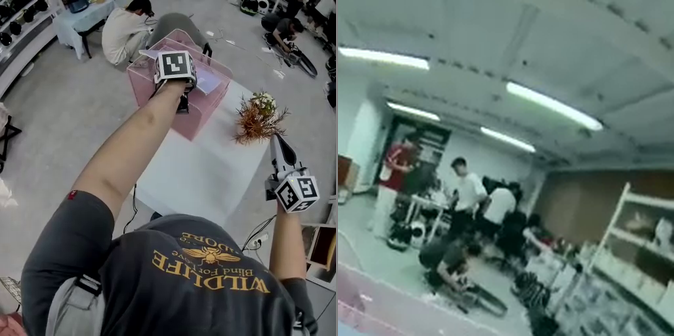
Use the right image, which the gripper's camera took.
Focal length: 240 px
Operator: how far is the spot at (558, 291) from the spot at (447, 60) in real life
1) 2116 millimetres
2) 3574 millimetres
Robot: 2
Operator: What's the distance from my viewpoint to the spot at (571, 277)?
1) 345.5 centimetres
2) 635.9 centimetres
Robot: 1
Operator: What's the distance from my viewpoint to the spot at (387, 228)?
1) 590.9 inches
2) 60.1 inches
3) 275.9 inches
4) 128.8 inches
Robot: 4
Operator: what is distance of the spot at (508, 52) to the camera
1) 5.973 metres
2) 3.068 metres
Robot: 2
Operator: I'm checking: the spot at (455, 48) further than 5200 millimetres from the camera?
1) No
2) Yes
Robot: 1
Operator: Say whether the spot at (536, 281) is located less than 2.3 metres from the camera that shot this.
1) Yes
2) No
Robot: 2
